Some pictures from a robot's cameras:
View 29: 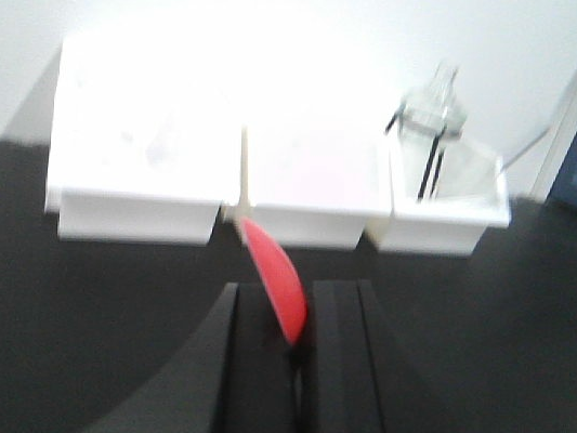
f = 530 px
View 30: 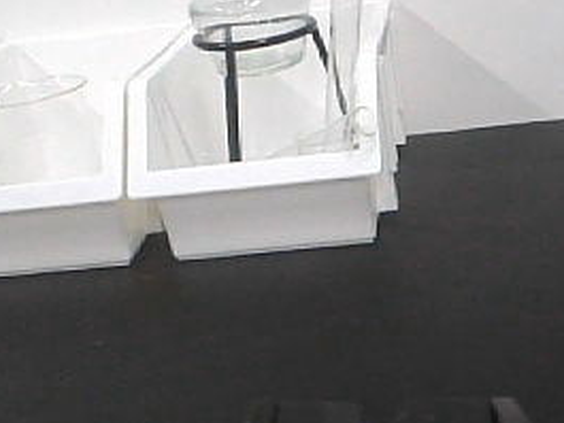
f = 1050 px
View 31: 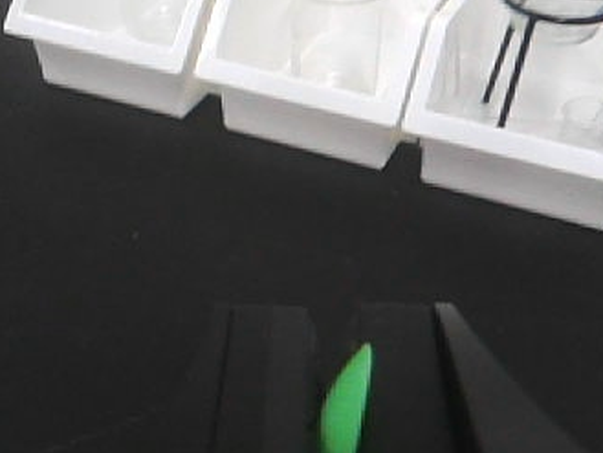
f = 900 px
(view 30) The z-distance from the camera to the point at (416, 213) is 67 cm.
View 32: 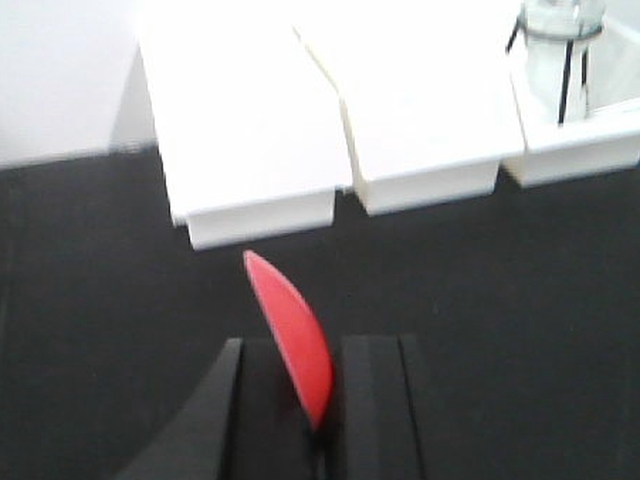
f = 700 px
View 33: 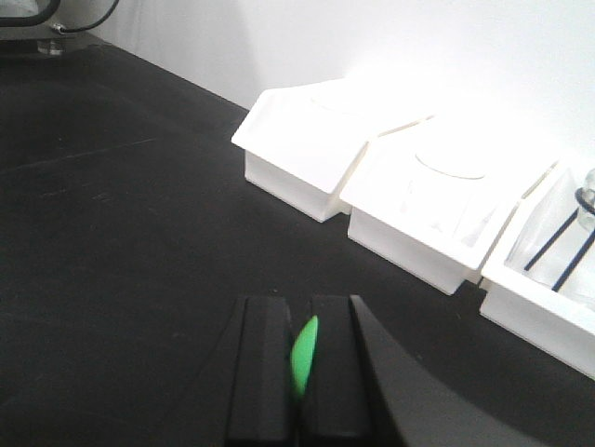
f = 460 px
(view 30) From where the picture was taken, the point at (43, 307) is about 63 cm away.
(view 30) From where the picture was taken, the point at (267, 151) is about 66 cm away.
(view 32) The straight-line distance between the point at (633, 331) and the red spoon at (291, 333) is 47 cm.
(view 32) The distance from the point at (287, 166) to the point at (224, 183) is 5 cm.
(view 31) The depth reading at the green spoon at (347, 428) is 10 cm.
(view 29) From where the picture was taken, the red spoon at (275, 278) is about 10 cm away.
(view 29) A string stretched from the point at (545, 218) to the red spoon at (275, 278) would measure 82 cm.
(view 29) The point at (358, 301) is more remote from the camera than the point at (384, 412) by 3 cm.
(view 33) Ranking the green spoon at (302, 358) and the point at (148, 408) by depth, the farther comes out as the point at (148, 408).
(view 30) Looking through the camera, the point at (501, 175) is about 71 cm away.
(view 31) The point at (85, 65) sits 68 cm from the camera.
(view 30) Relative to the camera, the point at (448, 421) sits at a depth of 11 cm.
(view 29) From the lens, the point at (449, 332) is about 47 cm away.
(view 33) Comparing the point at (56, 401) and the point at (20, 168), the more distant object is the point at (20, 168).
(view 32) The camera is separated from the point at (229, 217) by 59 cm.
